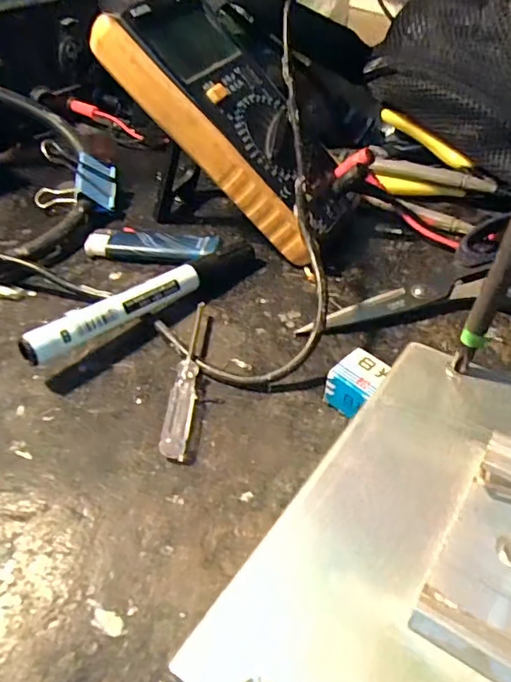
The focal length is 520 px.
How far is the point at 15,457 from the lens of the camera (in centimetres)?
21.3

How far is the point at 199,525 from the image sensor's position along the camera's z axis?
0.624 ft

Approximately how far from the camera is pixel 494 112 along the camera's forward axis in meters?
0.327

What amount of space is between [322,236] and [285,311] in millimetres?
52

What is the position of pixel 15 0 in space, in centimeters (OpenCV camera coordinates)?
(-18.9, -26.8, 41.0)

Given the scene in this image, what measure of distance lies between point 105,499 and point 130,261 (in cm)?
16.5

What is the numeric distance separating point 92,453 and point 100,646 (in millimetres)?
74

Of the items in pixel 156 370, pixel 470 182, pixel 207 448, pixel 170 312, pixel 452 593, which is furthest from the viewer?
pixel 470 182

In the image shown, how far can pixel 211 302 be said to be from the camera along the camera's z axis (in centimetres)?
29.0

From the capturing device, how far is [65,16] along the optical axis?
439mm

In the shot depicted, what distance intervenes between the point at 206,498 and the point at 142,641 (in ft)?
0.173

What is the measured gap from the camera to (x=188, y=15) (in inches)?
11.83

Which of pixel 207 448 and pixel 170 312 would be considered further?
pixel 170 312

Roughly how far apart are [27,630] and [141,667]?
3.9cm

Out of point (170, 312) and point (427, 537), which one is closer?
point (427, 537)

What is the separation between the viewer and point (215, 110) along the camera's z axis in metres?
0.284

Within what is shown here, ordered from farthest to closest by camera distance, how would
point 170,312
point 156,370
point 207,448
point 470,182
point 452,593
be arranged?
point 470,182 → point 170,312 → point 156,370 → point 207,448 → point 452,593

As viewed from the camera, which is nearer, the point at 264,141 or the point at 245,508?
the point at 245,508

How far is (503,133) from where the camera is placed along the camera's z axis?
33.3 cm

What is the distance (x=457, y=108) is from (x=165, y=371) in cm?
25.5

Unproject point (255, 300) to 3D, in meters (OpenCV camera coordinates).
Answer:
(0.000, -0.022, 0.289)

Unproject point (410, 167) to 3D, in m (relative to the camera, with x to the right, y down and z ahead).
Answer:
(0.108, -0.120, 0.362)

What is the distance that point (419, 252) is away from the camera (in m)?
0.328
